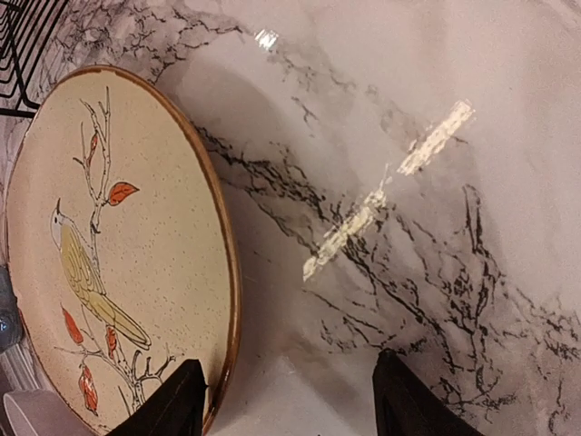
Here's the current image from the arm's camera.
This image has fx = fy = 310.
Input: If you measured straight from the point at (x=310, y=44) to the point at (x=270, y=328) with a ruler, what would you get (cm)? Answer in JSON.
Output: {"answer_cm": 10.6}
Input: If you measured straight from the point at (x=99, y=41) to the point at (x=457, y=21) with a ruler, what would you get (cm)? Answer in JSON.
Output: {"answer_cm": 19.6}
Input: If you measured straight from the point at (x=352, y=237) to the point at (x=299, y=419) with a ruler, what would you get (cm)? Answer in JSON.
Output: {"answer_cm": 7.8}
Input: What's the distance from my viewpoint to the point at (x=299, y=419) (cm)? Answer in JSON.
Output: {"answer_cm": 10.9}
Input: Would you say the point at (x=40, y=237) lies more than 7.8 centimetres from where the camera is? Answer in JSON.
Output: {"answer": true}
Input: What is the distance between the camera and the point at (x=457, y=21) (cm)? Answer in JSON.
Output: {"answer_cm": 8.1}
